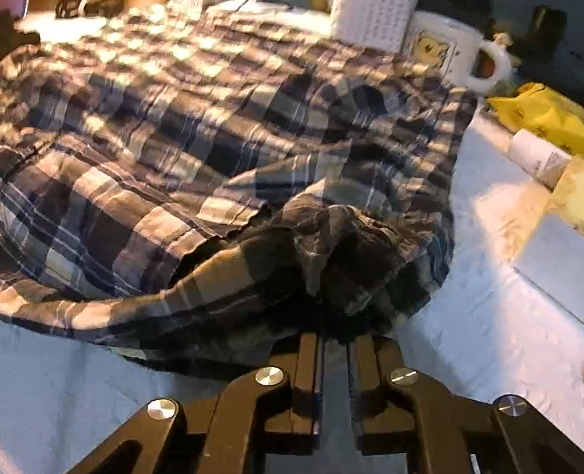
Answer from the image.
greater camera distance (the spot at pixel <171, 184>, the spot at pixel <358, 464>): the spot at pixel <171, 184>
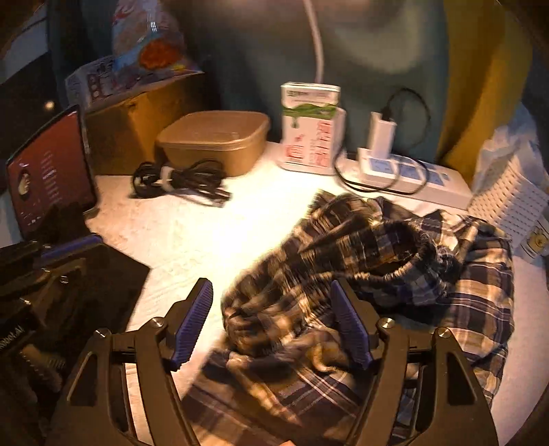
greater camera distance (the spot at pixel <104, 178>, the spot at pixel <430, 158>): the spot at pixel <104, 178>
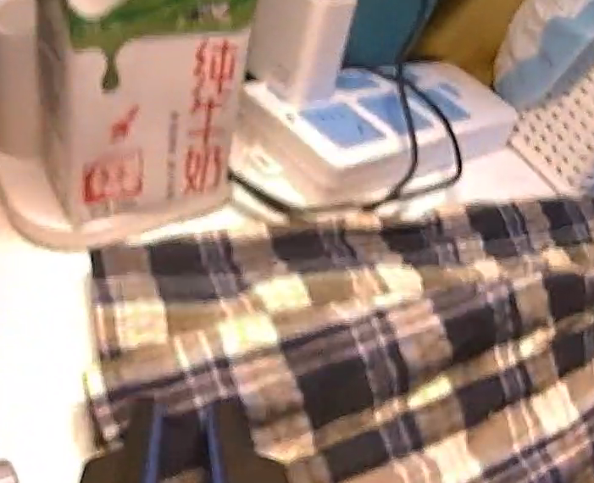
greater camera distance (the spot at pixel <256, 277>, the spot at pixel <60, 96>): the spot at pixel <256, 277>
